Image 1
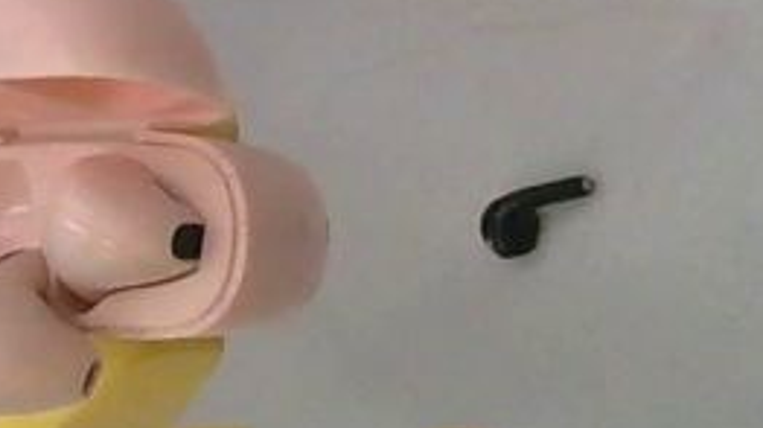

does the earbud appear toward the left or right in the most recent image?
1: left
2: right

1

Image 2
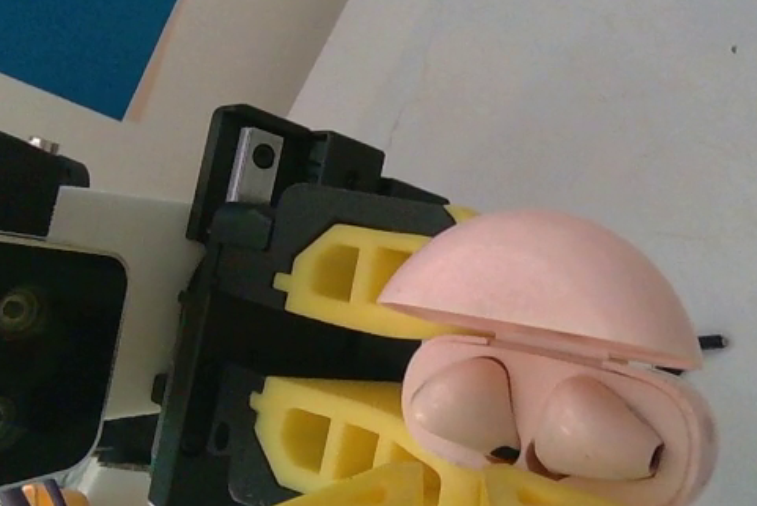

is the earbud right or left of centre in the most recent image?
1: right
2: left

1

